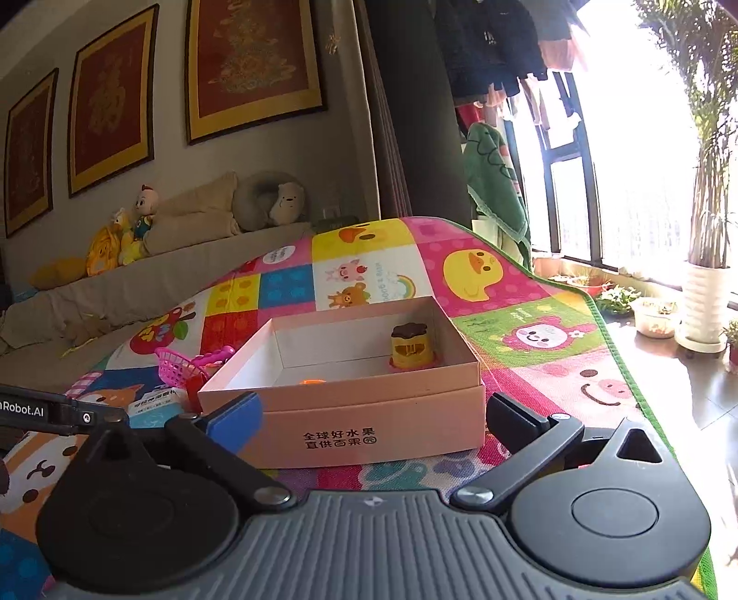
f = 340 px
- I'm trying to tell which is farther from the camera, the sofa at [116, 296] or the box at [351, 416].
= sofa
- Could you estimate how far the yellow toy at [412, 351] is from the camera, in cm? Number only.
= 35.3
- Give the depth of the surface at [360, 71] relative to the camera. I need it in cm. Number only.
= 82.2
- Say the depth of the surface at [113, 101]. I need it in cm. Number only.
= 121.2
- Is the separation between the surface at [241, 360] and the camera under 10 centimeters?
= No.
- How far away does the surface at [101, 172] sit from the point where this was shot, in cm? Number only.
= 132.0
- What's the depth to the surface at [551, 283], in cm? Number only.
= 57.0
- Say which is nearer to the lens: the surface at [213, 76] or the surface at [374, 225].
= surface at [374, 225]
